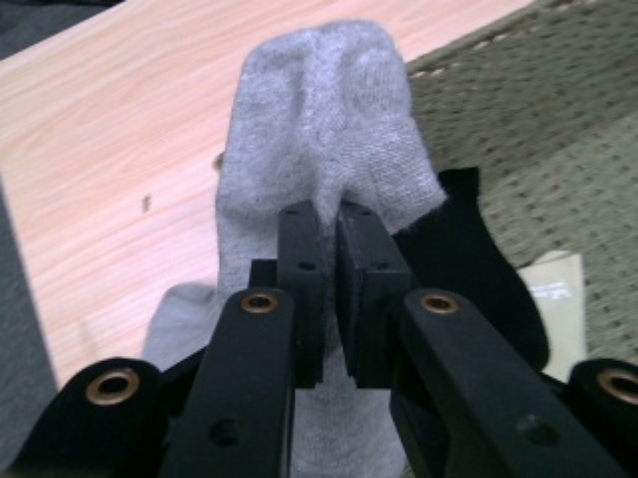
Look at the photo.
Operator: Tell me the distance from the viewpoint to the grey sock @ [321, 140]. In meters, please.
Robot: roughly 0.123m
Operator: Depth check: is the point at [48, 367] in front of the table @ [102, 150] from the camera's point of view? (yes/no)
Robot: no
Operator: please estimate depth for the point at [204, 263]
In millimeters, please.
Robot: roughly 329mm
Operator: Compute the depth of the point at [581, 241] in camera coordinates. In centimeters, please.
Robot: roughly 31.1cm
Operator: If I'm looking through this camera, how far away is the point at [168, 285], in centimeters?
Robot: roughly 32.5cm
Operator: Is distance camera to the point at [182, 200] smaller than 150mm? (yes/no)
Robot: no
